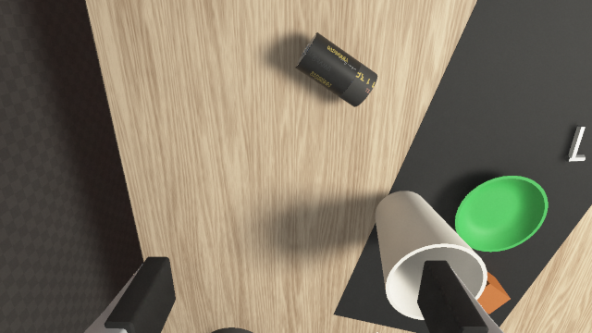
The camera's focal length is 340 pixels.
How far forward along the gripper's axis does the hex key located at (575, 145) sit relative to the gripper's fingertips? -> 0.233 m
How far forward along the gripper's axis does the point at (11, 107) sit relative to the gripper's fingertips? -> 0.286 m
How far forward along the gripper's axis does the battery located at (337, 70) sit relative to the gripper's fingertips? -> 0.205 m
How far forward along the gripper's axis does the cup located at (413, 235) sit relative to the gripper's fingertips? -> 0.158 m
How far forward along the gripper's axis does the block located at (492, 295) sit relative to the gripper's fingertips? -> 0.213 m
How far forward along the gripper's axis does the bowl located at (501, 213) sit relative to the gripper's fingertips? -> 0.238 m
